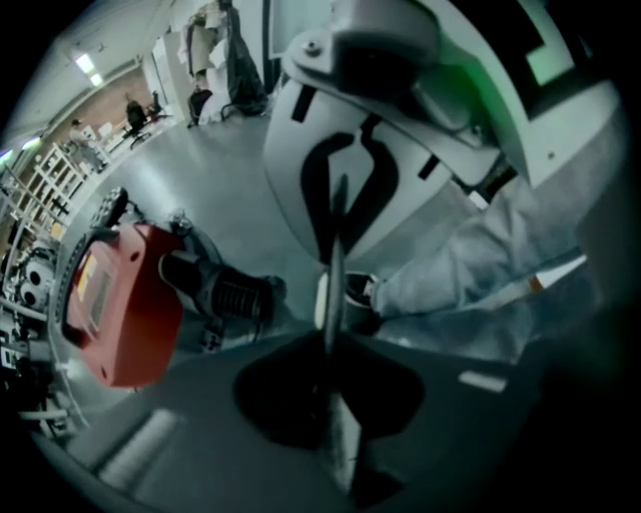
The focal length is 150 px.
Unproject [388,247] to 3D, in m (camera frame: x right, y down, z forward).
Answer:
(0.324, -0.043, 0.696)

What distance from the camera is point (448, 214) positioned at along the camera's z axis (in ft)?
2.959

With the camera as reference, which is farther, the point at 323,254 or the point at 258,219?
the point at 258,219

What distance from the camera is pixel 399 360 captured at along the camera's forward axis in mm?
52

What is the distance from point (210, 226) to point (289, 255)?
48.2 cm

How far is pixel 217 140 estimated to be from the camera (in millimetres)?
1129

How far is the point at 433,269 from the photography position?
1.014ft

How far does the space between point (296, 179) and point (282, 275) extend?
0.562m

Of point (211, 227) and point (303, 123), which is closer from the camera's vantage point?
point (303, 123)

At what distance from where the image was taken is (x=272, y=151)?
7.3 cm

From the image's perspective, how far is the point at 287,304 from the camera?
561mm

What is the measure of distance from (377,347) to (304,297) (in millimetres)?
526

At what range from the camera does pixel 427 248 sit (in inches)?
28.80

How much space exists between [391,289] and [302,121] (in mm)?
456

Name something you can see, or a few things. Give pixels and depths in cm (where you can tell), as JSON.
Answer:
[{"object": "black ribbed hose inlet", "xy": [231, 296], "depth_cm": 15.5}, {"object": "red vacuum cleaner", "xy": [120, 300]}]

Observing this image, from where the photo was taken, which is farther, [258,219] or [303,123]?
[258,219]

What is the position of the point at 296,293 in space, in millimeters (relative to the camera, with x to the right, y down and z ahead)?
(-95, 143, 582)

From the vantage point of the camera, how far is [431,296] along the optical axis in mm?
306
